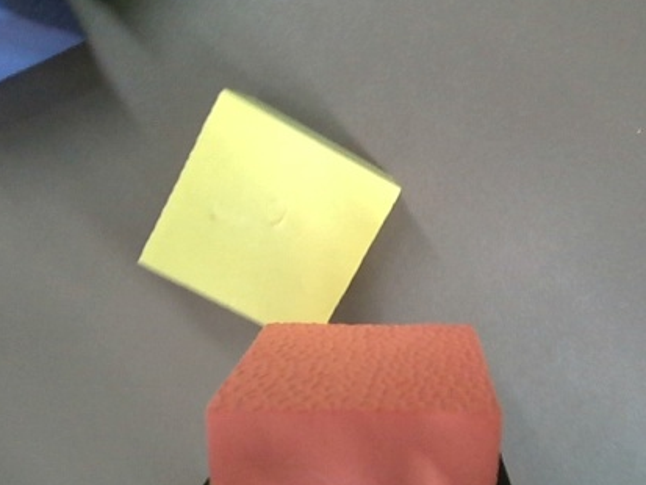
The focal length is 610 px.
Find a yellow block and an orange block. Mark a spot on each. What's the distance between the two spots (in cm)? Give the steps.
Yellow block: pixel (272, 218), depth ≈ 18.9 cm
Orange block: pixel (355, 432), depth ≈ 12.0 cm
Gap across the image ≈ 5.7 cm
Depth gap = 18.9 - 12.0 = 6.9 cm
Straight-line distance = sqrt(gap across the image^2 + depth gap^2) = sqrt(5.7^2 + 6.9^2) = 8.9 cm
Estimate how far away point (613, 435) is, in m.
0.281
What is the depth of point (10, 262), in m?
0.246
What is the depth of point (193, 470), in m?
0.271
